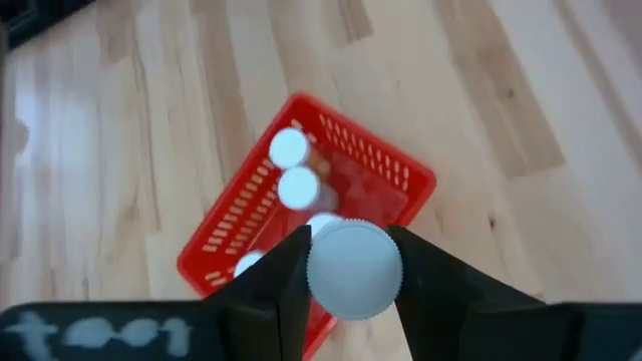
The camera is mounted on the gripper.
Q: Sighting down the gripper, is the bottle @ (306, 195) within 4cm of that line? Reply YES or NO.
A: YES.
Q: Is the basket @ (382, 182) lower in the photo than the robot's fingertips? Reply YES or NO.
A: NO.
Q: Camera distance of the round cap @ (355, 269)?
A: The round cap @ (355, 269) sits about 8.6cm away.
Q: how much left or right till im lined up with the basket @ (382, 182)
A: Maybe 3.4cm to the right.
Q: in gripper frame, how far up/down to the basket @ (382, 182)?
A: It's 2.7cm down in the gripper's frame.
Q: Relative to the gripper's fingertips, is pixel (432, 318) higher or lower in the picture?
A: Pixel (432, 318) is lower in the picture.
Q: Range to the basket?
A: Approximately 24.6cm.
